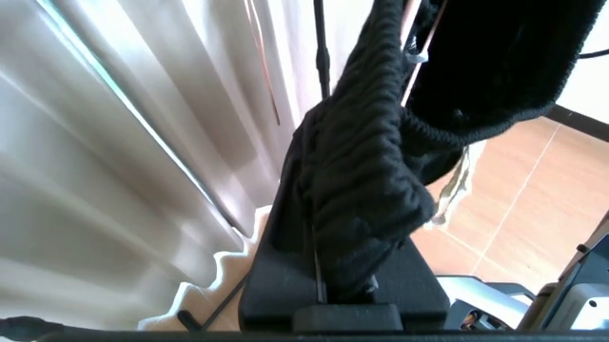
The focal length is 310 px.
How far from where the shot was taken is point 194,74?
2.480ft

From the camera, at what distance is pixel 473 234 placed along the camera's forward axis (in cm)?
127.5

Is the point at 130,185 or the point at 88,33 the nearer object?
the point at 88,33

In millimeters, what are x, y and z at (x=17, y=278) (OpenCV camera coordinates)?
(-628, 237, 687)

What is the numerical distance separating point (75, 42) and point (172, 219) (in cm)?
62.1

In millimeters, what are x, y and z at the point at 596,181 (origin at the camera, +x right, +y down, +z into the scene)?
(1257, 41, 1315)

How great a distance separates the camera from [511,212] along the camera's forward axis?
4.263 feet

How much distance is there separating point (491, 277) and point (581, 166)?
0.69 metres

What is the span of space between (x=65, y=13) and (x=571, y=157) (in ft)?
6.01

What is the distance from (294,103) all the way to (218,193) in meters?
0.41

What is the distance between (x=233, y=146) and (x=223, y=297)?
669mm

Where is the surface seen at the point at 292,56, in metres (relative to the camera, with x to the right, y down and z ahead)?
(-0.030, -0.393, 1.053)

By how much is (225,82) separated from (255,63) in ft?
0.40

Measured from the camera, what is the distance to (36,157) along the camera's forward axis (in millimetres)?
561

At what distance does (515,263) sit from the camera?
3.917ft

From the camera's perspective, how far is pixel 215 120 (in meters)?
0.91

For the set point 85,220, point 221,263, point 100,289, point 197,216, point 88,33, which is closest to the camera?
point 88,33

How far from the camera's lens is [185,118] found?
31.81 inches

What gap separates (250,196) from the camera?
1.32m

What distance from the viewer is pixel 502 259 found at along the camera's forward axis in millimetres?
1209

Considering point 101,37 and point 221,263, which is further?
point 221,263

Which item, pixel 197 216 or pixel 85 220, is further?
pixel 197 216

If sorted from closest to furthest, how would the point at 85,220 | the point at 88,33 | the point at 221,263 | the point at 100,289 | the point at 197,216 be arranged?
the point at 88,33, the point at 85,220, the point at 100,289, the point at 197,216, the point at 221,263
